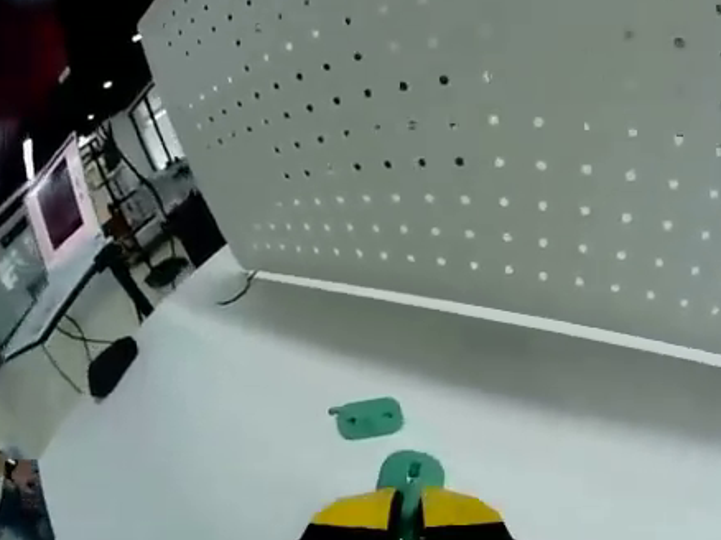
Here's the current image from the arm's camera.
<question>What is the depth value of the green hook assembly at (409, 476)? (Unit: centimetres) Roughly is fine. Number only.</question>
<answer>11</answer>
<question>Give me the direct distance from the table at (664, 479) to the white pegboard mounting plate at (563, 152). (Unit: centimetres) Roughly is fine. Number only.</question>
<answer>19</answer>
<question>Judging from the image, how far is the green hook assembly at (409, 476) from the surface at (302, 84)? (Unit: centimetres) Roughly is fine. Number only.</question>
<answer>25</answer>
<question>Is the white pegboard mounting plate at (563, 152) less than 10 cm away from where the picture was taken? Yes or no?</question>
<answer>no</answer>
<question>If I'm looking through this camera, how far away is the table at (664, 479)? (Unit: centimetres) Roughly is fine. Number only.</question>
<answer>11</answer>
